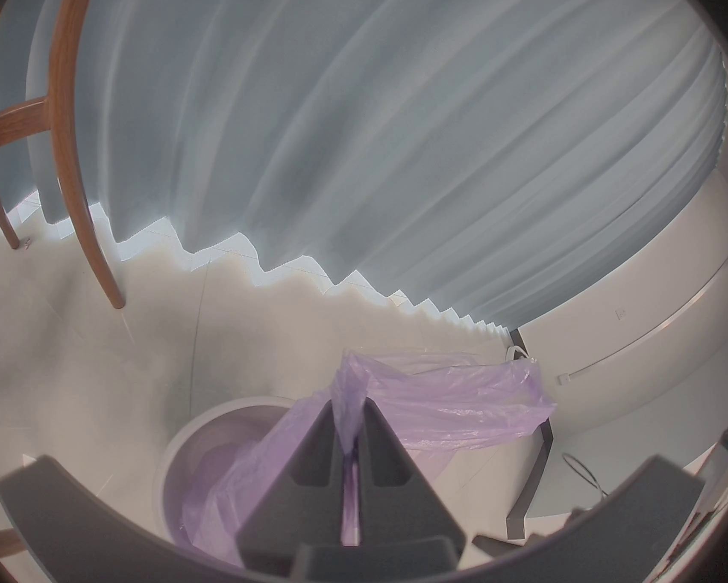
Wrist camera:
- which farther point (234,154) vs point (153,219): Point (153,219)
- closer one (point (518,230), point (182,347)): Point (182,347)
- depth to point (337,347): 591 mm
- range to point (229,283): 471 mm
